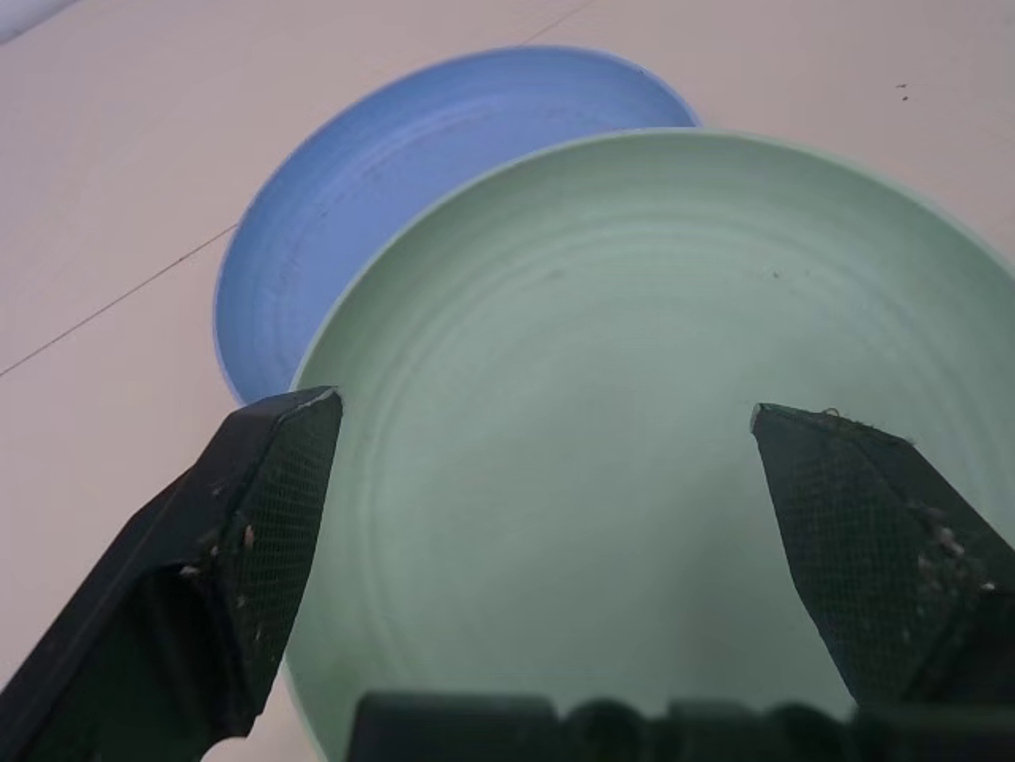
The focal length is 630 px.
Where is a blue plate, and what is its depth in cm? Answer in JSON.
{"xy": [460, 118], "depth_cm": 28.2}
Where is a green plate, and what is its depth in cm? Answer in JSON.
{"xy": [551, 361], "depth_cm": 18.4}
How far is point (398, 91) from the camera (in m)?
0.276
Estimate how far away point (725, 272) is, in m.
0.178
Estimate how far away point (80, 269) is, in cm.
32.0
